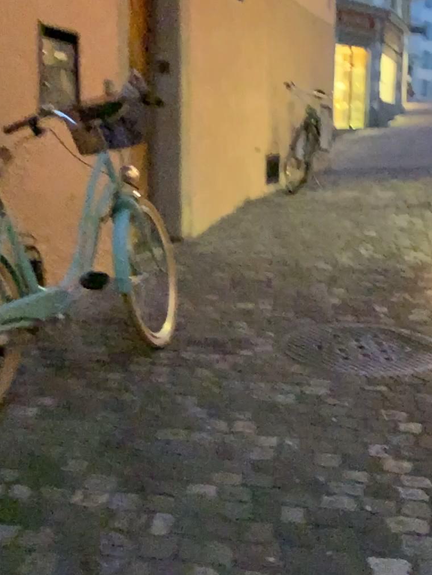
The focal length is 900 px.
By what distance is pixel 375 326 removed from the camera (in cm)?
392

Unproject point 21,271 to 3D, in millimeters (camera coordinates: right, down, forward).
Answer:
(-684, -59, 3147)

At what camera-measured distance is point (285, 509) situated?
94.4 inches

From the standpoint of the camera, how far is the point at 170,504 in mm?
2407

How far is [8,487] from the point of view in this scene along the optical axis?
2490 mm

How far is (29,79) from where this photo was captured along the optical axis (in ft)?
13.2

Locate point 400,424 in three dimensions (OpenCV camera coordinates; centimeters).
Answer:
(61, 45, 295)

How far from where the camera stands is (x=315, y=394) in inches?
125

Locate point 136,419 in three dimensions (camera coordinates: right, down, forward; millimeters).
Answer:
(-261, 434, 2930)

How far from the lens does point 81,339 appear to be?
3.67 meters

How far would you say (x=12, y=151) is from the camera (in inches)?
152

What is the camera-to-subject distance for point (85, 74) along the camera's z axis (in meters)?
4.63
